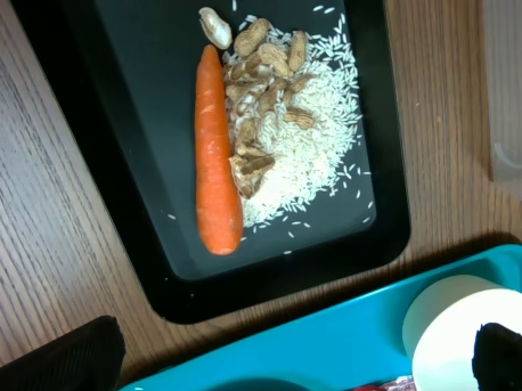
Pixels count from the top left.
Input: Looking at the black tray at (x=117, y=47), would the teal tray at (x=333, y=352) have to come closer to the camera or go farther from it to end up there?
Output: closer
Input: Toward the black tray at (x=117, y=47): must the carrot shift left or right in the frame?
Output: left
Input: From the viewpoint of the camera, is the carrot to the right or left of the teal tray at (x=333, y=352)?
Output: left
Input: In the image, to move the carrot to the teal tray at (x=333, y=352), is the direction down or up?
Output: down
